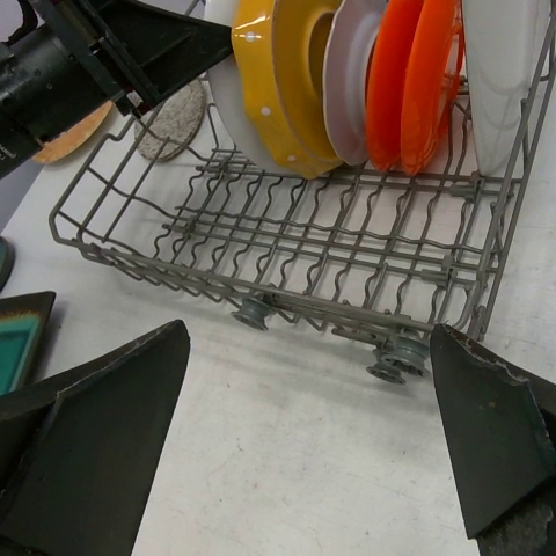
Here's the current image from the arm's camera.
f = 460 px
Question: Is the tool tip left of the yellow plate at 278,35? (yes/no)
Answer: No

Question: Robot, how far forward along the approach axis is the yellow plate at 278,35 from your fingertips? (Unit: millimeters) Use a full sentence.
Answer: Depth-wise, along the approach, the yellow plate at 278,35 lies in front of the fingers by 263 mm.

